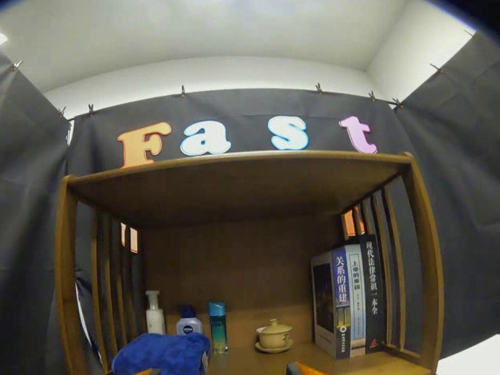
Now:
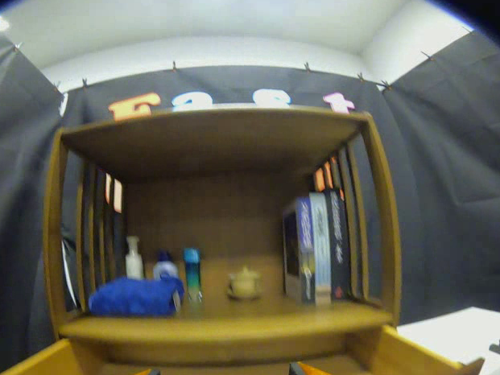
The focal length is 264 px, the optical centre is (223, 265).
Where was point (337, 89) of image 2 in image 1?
[352, 112]
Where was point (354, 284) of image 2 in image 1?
[390, 335]
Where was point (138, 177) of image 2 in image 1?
[154, 223]
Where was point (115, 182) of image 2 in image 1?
[130, 229]
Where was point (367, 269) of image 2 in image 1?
[404, 319]
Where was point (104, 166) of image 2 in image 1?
[117, 214]
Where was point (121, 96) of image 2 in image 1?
[131, 125]
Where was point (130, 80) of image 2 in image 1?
[138, 107]
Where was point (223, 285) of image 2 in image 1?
[250, 337]
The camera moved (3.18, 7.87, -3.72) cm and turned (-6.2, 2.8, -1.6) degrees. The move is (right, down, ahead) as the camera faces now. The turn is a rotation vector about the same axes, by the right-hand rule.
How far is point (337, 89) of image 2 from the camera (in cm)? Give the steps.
In image 1: (352, 112)
Lens distortion: too large to triangulate
Depth by eye ≈ 110.7 cm
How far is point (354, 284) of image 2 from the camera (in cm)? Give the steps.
In image 1: (390, 335)
Lens distortion: too large to triangulate
Depth by eye ≈ 50.0 cm
